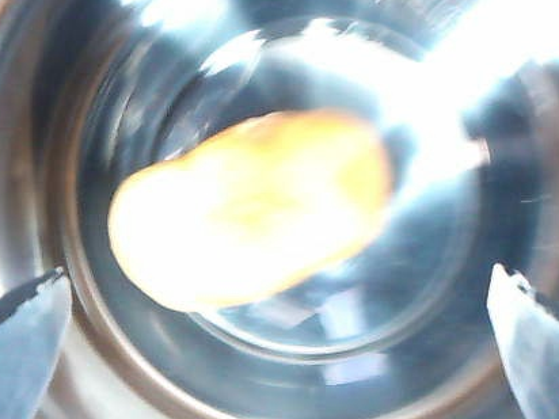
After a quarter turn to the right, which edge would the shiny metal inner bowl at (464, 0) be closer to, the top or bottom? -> Bottom
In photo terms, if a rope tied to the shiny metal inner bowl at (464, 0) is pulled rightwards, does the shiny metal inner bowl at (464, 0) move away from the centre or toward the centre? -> Away from the centre
